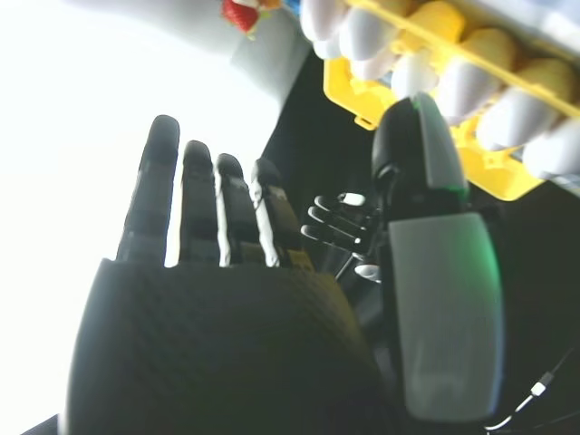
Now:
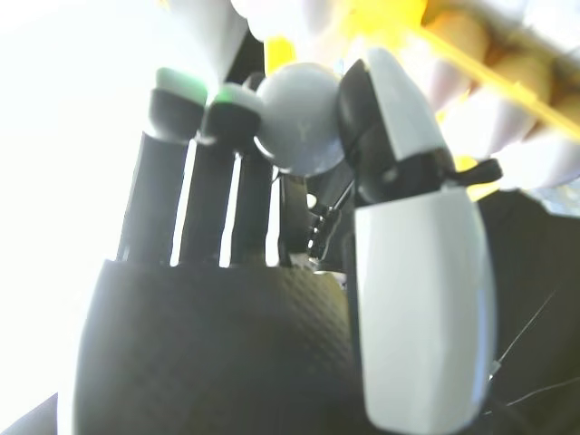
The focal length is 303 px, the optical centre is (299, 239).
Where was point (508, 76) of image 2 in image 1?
[531, 79]
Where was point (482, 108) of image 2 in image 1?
[510, 105]
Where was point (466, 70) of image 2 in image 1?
[495, 76]
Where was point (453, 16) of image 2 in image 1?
[484, 32]
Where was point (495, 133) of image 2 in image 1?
[522, 128]
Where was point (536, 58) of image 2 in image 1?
[559, 60]
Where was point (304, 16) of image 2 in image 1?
[362, 38]
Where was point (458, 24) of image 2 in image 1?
[488, 38]
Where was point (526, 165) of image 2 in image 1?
[553, 153]
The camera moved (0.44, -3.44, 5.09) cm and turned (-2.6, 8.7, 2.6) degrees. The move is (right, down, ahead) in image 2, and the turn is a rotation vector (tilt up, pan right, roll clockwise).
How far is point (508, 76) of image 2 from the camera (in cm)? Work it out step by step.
Match in image 1: (531, 79)
Lens distortion: too large to triangulate
Depth by eye ≈ 16.4 cm
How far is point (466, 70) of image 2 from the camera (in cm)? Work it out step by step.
Match in image 1: (495, 76)
Lens distortion: too large to triangulate
Depth by eye ≈ 16.9 cm
